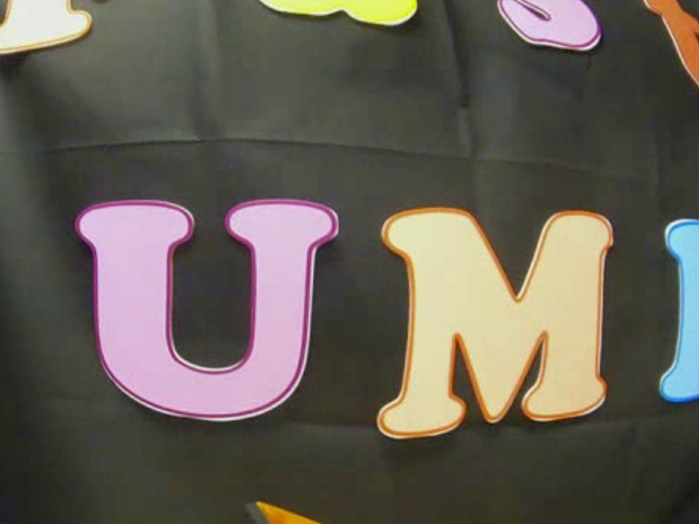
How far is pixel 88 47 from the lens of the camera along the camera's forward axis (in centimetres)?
54.0

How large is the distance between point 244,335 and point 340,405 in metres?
0.147

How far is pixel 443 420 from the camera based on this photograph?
583 millimetres

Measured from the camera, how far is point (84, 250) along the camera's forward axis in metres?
0.526

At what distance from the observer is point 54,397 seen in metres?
0.511

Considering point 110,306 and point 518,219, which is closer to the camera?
point 110,306

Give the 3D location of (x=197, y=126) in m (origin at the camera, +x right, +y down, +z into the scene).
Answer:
(-0.170, -0.185, 0.556)

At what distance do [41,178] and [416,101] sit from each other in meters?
0.487

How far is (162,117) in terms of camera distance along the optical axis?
0.550 meters

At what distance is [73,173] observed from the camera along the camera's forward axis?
52.9 cm

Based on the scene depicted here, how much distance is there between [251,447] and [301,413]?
0.077 meters

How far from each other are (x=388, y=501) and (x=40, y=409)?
0.471 meters

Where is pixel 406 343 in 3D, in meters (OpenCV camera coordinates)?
(0.072, 0.104, 0.580)

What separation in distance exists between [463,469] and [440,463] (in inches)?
1.45

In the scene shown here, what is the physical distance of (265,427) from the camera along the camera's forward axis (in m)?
0.551

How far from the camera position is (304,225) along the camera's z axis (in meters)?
0.564

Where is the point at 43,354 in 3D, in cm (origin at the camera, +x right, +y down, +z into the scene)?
(-36.5, 13.2, 51.0)

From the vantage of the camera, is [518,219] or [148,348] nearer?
[148,348]

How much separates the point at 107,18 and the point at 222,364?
1.771 ft

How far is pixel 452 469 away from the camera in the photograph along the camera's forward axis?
58.3 cm
